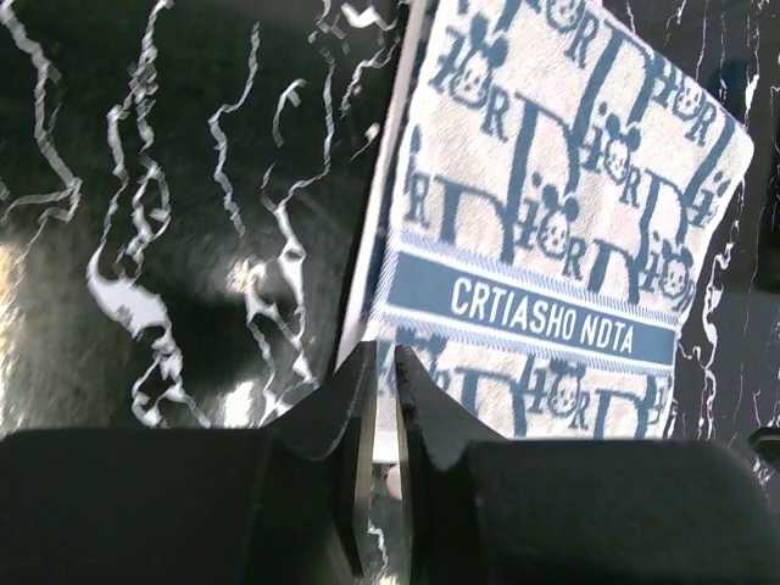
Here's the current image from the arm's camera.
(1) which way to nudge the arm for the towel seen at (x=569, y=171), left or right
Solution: Right
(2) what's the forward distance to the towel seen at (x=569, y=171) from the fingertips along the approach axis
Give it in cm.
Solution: Around 14.1 centimeters
